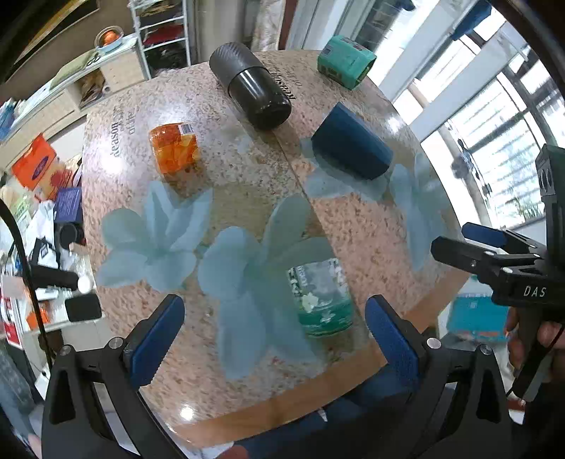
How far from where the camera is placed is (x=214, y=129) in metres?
0.293

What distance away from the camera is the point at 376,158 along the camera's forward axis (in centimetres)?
27.1

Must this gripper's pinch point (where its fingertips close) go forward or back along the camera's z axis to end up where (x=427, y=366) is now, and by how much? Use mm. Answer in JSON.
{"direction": "back", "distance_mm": 78}

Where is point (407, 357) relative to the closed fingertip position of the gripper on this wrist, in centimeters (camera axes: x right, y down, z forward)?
(5.1, 1.3, -6.7)

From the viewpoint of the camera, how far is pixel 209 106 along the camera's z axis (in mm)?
302

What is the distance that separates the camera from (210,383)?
218 millimetres

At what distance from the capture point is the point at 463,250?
0.106 metres

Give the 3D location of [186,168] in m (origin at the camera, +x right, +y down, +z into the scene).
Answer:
(-0.127, -0.091, 0.272)

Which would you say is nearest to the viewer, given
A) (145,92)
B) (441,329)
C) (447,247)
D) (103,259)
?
(447,247)

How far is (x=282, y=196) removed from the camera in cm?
28.7

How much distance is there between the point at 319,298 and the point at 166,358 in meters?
0.204

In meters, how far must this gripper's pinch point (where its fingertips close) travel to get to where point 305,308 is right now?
0.104

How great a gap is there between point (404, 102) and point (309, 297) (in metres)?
2.310

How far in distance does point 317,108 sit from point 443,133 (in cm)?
216.5

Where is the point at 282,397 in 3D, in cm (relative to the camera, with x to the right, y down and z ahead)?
(0.5, 21.5, 22.8)

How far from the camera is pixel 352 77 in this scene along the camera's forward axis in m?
0.318

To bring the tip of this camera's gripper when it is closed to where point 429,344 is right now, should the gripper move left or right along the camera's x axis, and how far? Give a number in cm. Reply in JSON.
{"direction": "right", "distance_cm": 6.0}

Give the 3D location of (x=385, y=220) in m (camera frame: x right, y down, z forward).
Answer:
(0.168, -0.022, 0.309)

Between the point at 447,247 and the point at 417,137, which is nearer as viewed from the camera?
the point at 447,247

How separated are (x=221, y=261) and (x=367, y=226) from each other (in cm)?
20.9

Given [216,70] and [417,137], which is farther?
[417,137]

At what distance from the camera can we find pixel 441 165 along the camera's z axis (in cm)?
144.3

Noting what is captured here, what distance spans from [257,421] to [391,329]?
26.2cm

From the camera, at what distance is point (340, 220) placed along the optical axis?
0.295 meters

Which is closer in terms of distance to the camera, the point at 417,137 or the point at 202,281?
the point at 202,281

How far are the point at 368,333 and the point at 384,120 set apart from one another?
40.6 centimetres

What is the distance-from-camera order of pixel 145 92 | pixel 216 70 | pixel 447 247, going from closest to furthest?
pixel 447 247, pixel 216 70, pixel 145 92
